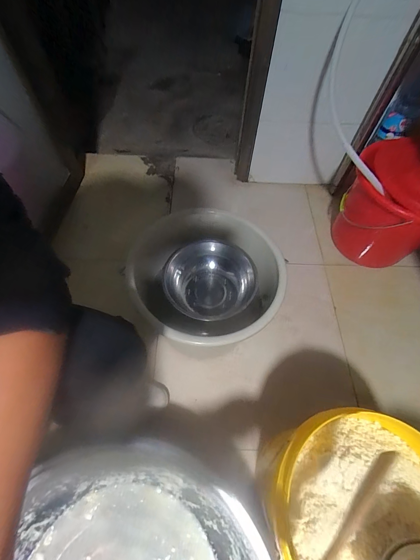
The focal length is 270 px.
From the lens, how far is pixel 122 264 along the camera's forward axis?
951mm

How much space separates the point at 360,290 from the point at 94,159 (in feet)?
4.204

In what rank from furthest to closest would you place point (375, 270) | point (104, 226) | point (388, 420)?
point (104, 226) → point (375, 270) → point (388, 420)

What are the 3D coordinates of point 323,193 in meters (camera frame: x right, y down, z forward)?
(0.479, -0.366, 1.152)

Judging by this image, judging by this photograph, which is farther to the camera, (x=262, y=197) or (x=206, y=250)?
(x=262, y=197)

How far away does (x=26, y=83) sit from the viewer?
826 mm

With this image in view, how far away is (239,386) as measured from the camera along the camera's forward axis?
81.5 centimetres

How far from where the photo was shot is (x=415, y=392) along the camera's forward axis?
2.652ft

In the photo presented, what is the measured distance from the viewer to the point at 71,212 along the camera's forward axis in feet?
3.514

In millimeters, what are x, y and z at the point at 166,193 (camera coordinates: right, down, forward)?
(-186, -371, 1173)

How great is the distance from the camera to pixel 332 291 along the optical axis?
0.967 meters

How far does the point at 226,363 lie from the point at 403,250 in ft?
2.317

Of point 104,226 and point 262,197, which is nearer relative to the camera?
point 104,226

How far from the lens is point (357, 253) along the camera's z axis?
3.295 feet

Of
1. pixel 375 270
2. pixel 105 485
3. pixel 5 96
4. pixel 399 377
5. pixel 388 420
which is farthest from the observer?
pixel 375 270

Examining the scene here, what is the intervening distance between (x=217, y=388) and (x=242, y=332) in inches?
13.01

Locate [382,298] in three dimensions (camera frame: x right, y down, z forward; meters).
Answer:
(0.599, 0.064, 0.946)

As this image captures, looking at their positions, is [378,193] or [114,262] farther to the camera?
[114,262]

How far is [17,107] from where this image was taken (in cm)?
78.9

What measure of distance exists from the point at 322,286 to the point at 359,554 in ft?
2.309

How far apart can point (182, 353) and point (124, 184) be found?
2.810 ft

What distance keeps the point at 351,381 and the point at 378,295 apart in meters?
0.350

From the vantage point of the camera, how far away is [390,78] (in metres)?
0.756
